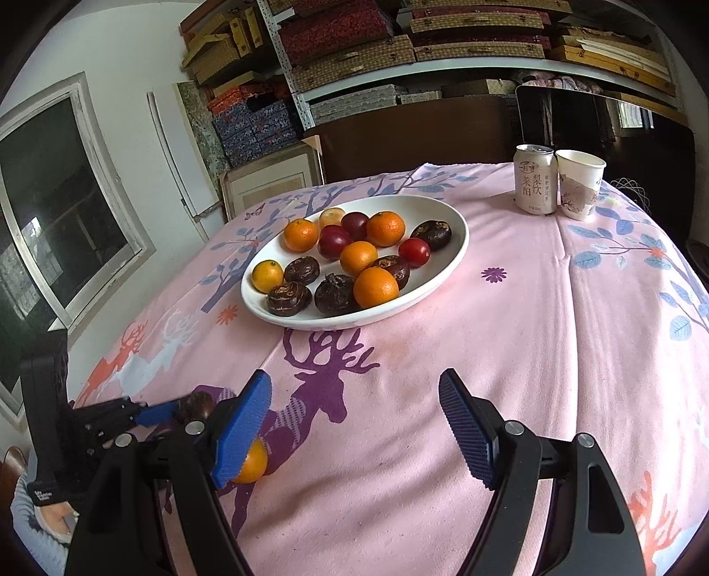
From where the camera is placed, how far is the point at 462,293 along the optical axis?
0.234 metres

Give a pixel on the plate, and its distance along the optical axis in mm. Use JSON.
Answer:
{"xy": [443, 274], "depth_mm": 206}

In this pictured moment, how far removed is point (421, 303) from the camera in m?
0.237

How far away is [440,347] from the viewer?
7.84 inches

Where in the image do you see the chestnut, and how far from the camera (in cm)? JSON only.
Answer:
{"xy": [194, 406], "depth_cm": 18.2}

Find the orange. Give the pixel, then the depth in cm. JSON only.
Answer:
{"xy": [253, 462], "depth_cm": 14.0}

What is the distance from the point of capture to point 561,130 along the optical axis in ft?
2.025

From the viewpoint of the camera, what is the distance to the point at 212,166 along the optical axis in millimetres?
1290

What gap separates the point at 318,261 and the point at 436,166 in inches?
15.25

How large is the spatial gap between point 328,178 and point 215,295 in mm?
984

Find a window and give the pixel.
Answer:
(53,212)

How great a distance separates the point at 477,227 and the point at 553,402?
0.773 ft

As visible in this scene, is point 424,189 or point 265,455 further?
point 424,189

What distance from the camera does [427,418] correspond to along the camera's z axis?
160mm

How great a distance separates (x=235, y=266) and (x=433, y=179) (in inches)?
15.30

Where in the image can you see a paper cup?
[578, 184]

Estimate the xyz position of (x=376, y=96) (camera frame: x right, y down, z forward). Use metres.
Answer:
(0.087, -0.880, 0.920)

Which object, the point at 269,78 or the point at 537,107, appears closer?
the point at 537,107

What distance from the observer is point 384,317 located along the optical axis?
0.212 meters

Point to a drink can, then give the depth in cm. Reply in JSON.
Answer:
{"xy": [535, 179], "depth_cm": 26.8}

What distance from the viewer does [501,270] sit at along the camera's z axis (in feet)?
0.787

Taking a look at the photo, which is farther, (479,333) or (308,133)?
(308,133)

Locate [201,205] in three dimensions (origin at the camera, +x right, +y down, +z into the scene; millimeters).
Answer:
(-870, -545, 1284)
